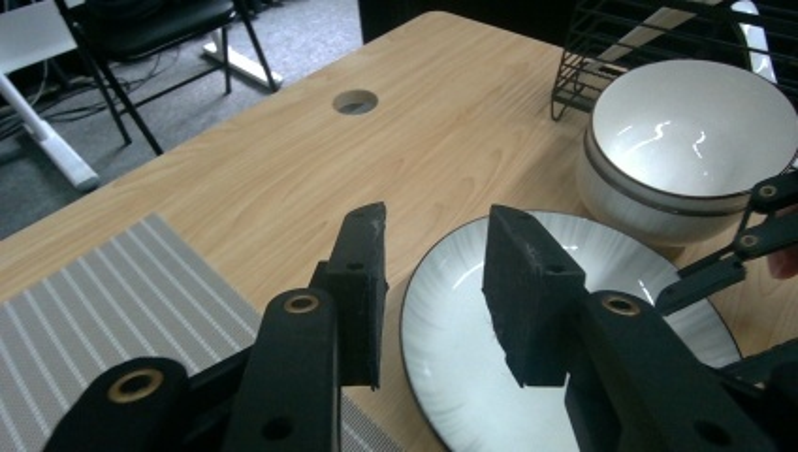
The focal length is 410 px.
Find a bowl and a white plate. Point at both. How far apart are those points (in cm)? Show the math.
Bowl: at (691, 136), depth ≈ 28.4 cm
White plate: at (488, 415), depth ≈ 21.7 cm
Difference in the image plane ≈ 22.7 cm
Depth difference = 28.4 − 21.7 = 6.7 cm
Distance = √(difference in the image plane² + depth difference²) = √(22.7² + 6.7²) = 23.7 cm
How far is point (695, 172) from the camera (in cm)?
27.4
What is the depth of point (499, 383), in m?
0.235
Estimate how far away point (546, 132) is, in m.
0.400
